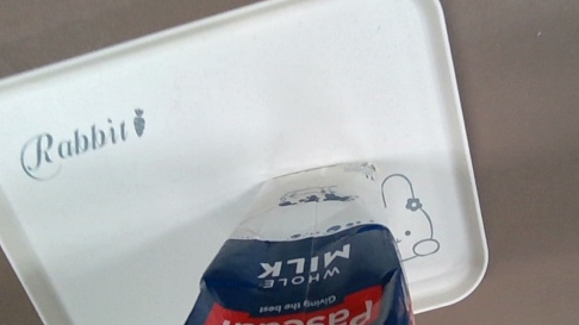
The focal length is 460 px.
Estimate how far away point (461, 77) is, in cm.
28.5
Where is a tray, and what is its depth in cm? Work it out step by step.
Position in the image: (112, 164)
Edge pixels: (7, 254), (463, 121)
Size in the image = sqrt((463 - 7)**2 + (254 - 121)**2) = 475 px
Actual size ~ 30.7 cm
Depth = focal length * actual size / size in the image = 460 * 30.7 / 475 = 29.7 cm
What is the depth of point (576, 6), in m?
0.274
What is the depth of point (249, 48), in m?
0.271
